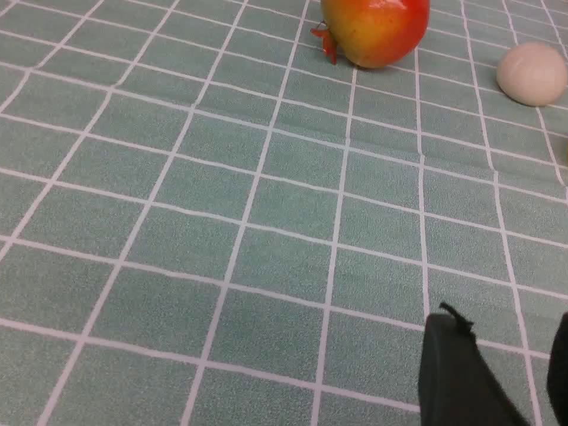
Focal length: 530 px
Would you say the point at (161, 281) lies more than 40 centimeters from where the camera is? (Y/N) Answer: N
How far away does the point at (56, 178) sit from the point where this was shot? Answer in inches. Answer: 10.3 inches
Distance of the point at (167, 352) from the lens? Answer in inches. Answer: 8.2 inches
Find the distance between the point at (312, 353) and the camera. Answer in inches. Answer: 8.7 inches
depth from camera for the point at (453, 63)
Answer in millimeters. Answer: 432 millimeters
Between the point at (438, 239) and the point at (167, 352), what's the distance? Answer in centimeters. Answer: 15.4 centimeters
